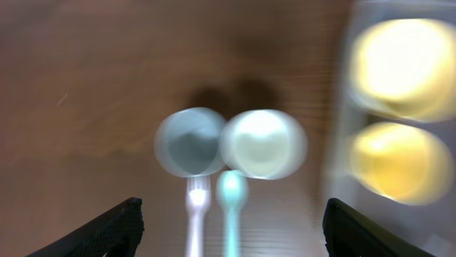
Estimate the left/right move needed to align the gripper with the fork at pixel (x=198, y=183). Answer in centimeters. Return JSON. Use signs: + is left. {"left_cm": 4.5}
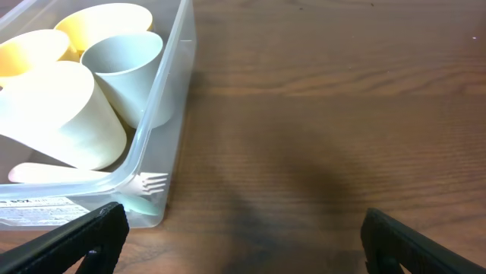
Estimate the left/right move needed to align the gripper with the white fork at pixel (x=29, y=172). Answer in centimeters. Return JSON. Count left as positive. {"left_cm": 19.9}
